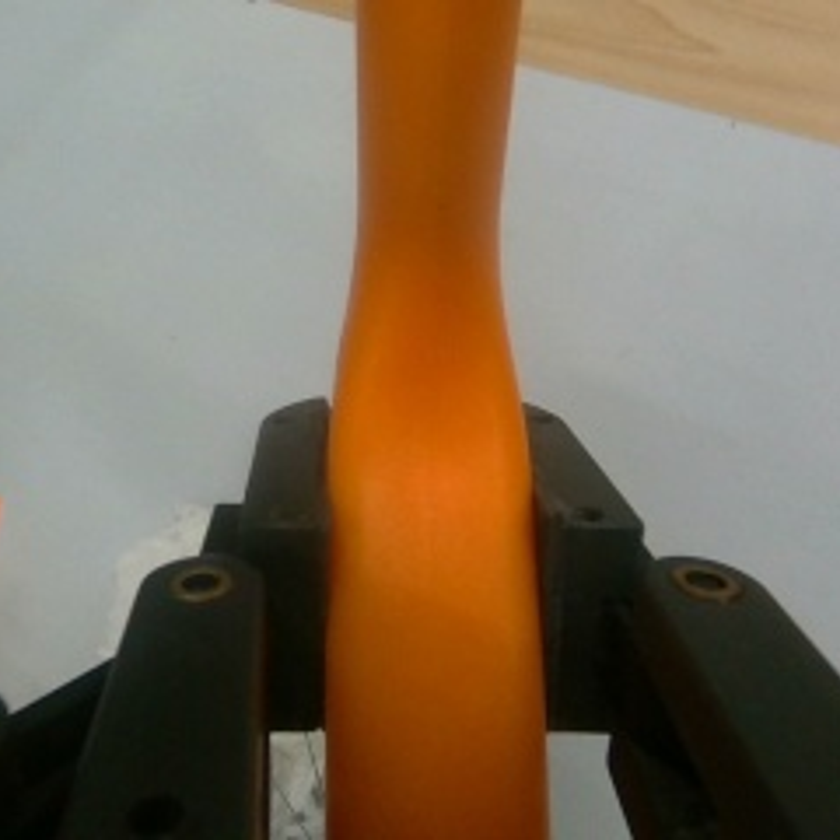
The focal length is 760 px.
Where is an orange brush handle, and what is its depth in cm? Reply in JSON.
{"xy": [435, 705], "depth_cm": 7.2}
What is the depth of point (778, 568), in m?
0.168
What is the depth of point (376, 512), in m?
0.082
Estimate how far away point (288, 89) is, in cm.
27.9
